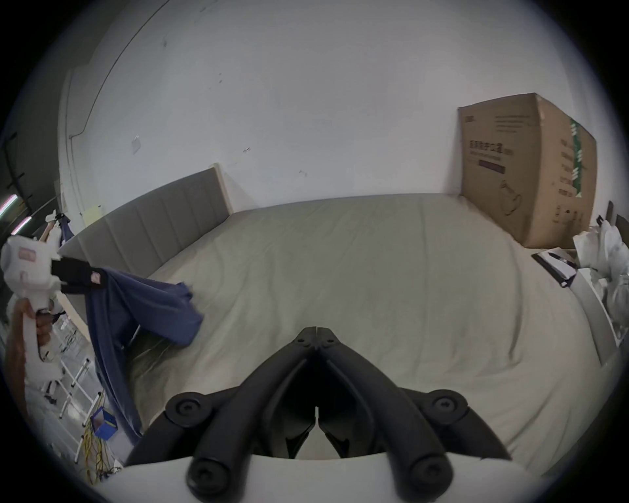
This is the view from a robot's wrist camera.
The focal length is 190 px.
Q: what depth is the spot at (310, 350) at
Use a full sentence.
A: The distance between the lens and the spot at (310, 350) is 0.084 m.
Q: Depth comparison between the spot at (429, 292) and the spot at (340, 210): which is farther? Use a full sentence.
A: When the spot at (429, 292) and the spot at (340, 210) are compared by camera distance, the farther is the spot at (340, 210).
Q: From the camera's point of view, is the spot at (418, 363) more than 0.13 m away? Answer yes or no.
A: Yes
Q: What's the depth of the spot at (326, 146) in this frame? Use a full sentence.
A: The scene depth at the spot at (326, 146) is 0.907 m.
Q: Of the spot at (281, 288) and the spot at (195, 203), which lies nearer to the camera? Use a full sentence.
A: Weighing the spot at (281, 288) against the spot at (195, 203) for camera distance, the nearer is the spot at (281, 288).
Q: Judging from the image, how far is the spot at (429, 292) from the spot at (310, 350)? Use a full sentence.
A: The straight-line distance between the spot at (429, 292) and the spot at (310, 350) is 0.336 m.
